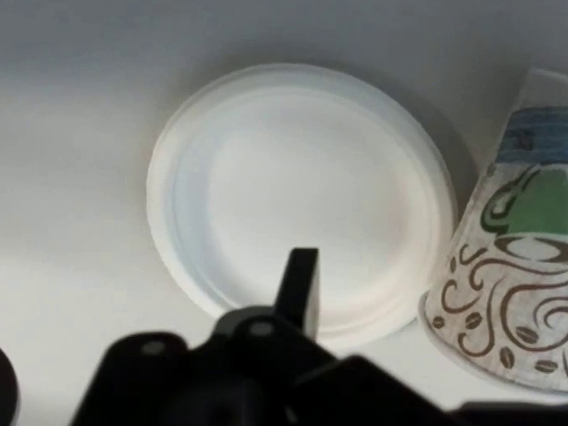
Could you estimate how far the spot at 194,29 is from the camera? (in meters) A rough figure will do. ~0.28 meters
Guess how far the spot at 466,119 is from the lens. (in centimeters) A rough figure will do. ~27 centimeters
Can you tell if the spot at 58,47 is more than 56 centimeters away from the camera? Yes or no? No
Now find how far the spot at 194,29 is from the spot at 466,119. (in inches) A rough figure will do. ~5 inches
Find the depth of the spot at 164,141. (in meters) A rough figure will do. ~0.30 meters
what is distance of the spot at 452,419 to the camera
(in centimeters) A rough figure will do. ~8 centimeters
